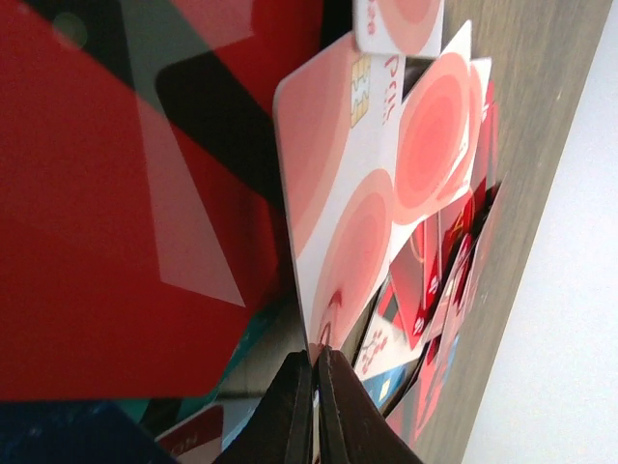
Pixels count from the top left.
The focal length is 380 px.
Prompt: Which of point (395, 177) and point (201, 25) is at the front, depth-wise?
Response: Going with point (201, 25).

Prompt: Which of point (266, 410) and point (395, 125) is at the front, depth-wise?
Response: Going with point (266, 410).

Prompt: Which of point (217, 398) and point (228, 148) is at the front, depth-wise?
Response: Going with point (228, 148).

Prompt: Now find how far point (395, 125) is from point (70, 397). I need it in meters.
Response: They're about 0.085 m apart.

Prompt: dist point (266, 410) to point (228, 148) in meters?
Response: Best guess: 0.044 m.

Prompt: Could you estimate how far point (70, 397) is from the camera in meters?
Response: Point (70, 397) sits about 0.050 m away.

